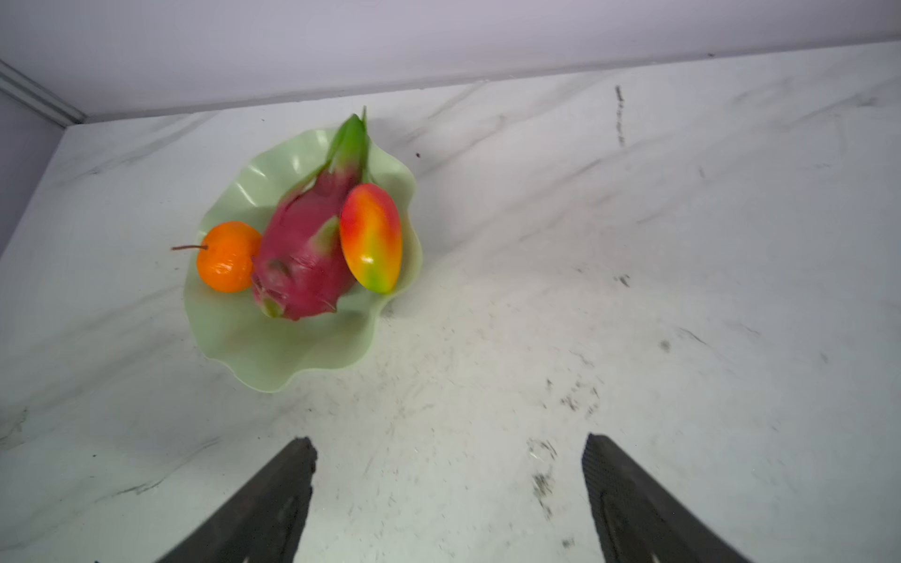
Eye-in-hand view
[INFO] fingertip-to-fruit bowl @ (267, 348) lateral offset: left 15.1 cm
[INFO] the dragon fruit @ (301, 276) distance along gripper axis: 15.8 cm
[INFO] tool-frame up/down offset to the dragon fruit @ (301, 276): down 2.7 cm
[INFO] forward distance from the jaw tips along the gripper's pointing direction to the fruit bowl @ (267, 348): 15.7 cm
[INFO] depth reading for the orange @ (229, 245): 27.2 cm
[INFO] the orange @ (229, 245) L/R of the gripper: left
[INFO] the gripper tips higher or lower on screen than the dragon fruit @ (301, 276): lower
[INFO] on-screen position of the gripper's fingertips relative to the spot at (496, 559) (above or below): above
